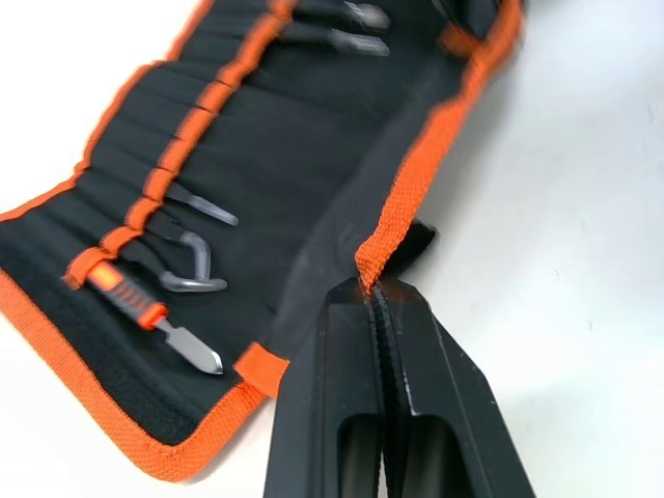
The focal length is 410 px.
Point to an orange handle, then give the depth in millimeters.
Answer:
(114, 289), 157 millimeters

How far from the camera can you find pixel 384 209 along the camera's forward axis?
0.372 feet

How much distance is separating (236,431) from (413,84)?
0.137 meters

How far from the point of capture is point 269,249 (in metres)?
0.149

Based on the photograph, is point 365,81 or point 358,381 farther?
point 365,81

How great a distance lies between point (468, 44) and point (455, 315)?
0.314 feet

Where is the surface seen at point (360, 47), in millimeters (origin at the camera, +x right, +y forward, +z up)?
(14, 178, 89)

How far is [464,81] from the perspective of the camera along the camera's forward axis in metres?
0.138

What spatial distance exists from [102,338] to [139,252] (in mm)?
37

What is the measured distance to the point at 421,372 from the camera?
0.062 meters

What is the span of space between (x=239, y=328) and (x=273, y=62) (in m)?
0.128

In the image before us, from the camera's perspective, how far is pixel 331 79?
0.176 metres

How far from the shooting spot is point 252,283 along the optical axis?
14.5 centimetres

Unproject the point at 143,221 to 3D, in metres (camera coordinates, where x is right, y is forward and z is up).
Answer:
(-0.080, 0.175, 0.012)

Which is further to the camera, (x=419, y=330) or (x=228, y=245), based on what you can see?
(x=228, y=245)

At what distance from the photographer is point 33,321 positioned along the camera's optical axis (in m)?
0.156

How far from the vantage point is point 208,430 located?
0.124 m

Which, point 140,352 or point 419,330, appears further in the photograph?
point 140,352
